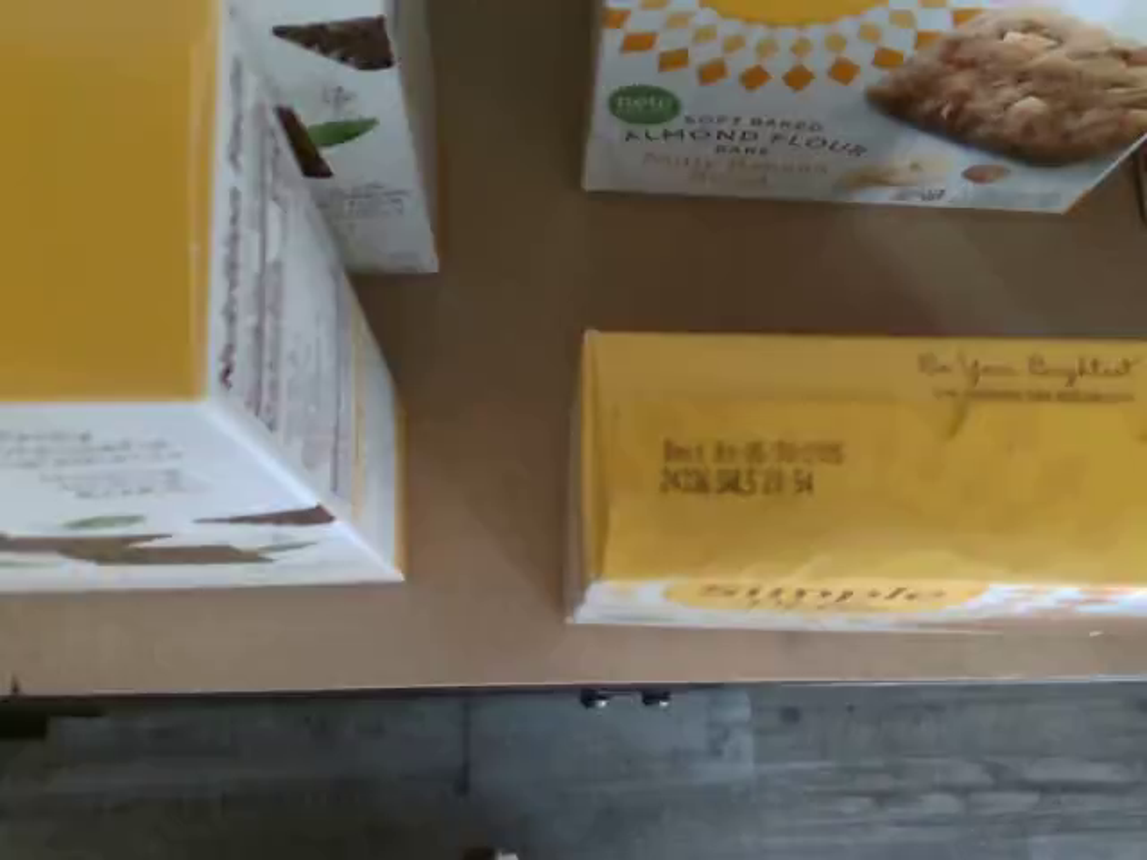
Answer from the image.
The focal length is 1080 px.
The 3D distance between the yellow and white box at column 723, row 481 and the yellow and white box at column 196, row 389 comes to 9.2 centimeters.
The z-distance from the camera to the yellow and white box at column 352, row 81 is 22.7 centimeters.
